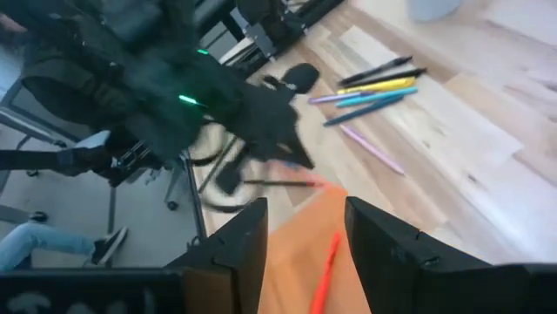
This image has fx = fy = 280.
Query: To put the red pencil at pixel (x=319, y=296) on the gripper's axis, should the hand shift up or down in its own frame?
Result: down
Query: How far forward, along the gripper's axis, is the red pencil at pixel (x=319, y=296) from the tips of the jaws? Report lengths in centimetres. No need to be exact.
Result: 20
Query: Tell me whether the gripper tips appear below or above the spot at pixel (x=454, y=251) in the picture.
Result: above
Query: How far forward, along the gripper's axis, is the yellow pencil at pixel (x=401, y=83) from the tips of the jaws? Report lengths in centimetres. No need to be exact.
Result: 40
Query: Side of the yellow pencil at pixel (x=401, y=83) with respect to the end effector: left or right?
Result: right
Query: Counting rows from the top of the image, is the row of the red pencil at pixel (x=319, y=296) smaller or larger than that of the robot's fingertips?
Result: larger
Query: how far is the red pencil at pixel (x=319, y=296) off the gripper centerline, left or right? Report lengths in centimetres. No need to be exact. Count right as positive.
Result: 5
